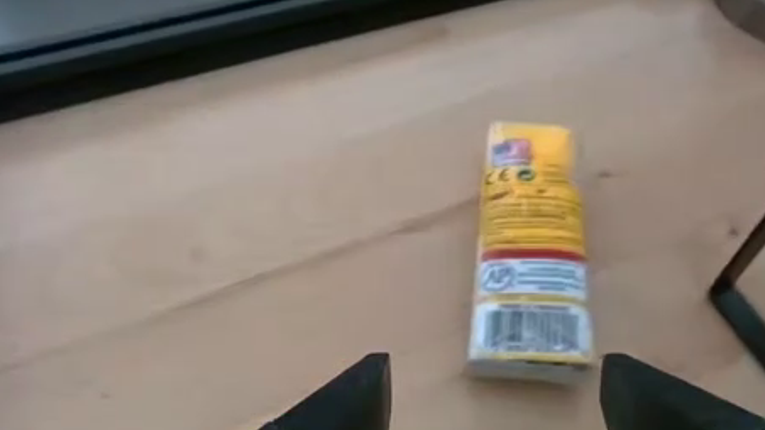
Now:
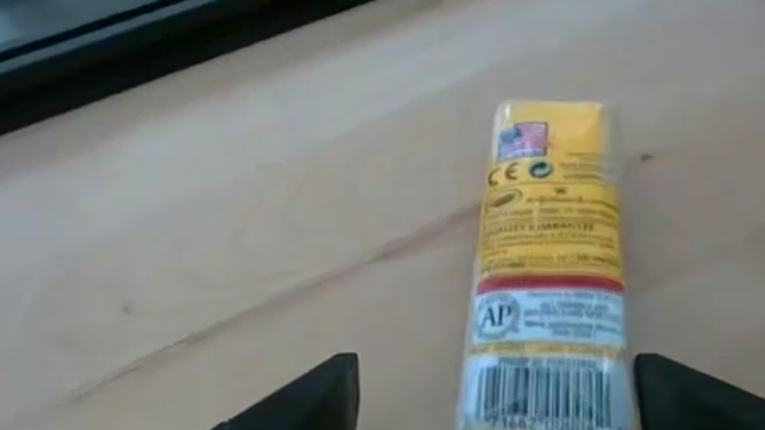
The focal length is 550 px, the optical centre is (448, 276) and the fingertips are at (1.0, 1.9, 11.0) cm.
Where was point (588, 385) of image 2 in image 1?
[563, 322]
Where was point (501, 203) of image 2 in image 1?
[498, 198]
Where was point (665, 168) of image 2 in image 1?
[615, 184]
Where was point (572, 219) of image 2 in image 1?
[551, 211]
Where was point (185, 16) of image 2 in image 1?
[235, 25]
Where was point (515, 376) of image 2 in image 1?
[512, 317]
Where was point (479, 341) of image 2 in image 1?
[485, 293]
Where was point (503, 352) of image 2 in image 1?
[503, 300]
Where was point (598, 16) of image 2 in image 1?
[571, 59]
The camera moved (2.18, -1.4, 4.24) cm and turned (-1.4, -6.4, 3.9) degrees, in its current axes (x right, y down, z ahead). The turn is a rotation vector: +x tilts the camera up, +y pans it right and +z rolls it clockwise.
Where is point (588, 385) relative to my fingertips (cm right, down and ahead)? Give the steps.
Same point in image 1: (563, 322)
Lens distortion: small
With the camera's turn undone = (563, 322) rotated by (1.4, 6.4, -3.9) degrees = (631, 299)
Shift in y = 299 − 385 = -86 px
Pixels from centre = 299 − 276 = 23 px
Depth = (focal length × move down − pixels from centre × move ahead) / shift = (550 × (-1.4) − 23 × 4.24) / (-86) = (-770 − 97.52) / (-86) = -867.52 / (-86) = 10.1 cm
Right of the camera = (x − centre x) × depth / focal length = (588 − 448) × 10.1 / 550 = 2.6 cm
Down from the camera = (y − centre y) × depth / focal length = (385 − 276) × 10.1 / 550 = 2.0 cm
From the fingertips = (right, down, depth) − fingertips = (2.6, 2.0, 10.1) − (1.0, 1.9, 11.0) = (1.6, 0.1, -0.9) cm
Between the fingers? yes
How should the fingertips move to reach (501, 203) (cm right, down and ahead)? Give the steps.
Same point in image 1: (498, 198)
Lens distortion: small
With the camera's turn undone = (498, 198) rotated by (1.4, 6.4, -3.9) degrees = (555, 177)
Shift in x = 555 − 501 = 54 px
Pixels from centre = 555 − 448 = 107 px
Depth = (focal length × move right − pixels from centre × move ahead) / shift = (550 × 2.18 − 107 × 4.24) / 54 = (1199 − 453.68) / 54 = 745.32 / 54 = 13.8 cm
Right of the camera = (x − centre x) × depth / focal length = (501 − 448) × 13.8 / 550 = 1.3 cm
Down from the camera = (y − centre y) × depth / focal length = (203 − 276) × 13.8 / 550 = -1.8 cm
From the fingertips = (right, down, depth) − fingertips = (1.3, -1.8, 13.8) − (1.0, 1.9, 11.0) = (0.3, -3.7, 2.8) cm
Between the fingers? no
